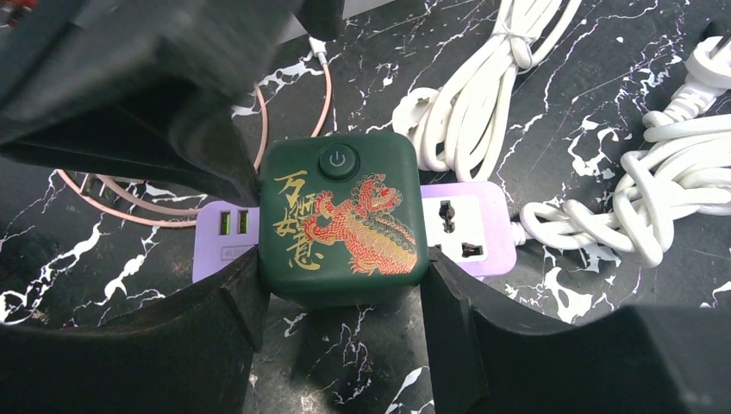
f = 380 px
**Question:** my fingertips and the dark green adapter located at (x=343, y=258): how far apart?
**Answer:** My estimate: 2.9 cm.

